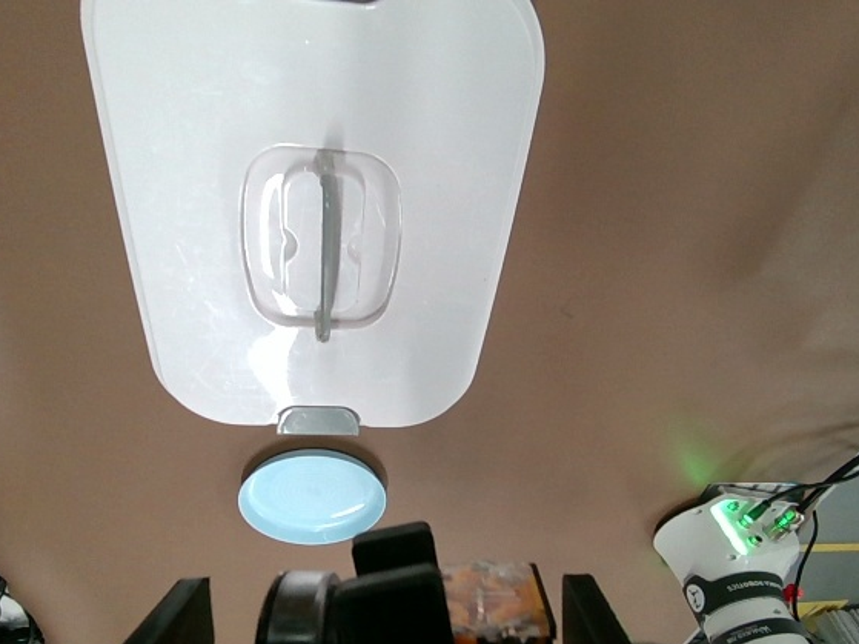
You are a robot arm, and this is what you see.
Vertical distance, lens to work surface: 0.49 metres
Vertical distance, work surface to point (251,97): 0.15 metres
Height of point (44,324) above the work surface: 0.00 metres
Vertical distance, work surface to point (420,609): 0.43 metres
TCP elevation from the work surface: 0.41 metres
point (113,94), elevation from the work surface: 0.15 metres
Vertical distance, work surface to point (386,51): 0.15 metres
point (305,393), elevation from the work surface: 0.15 metres
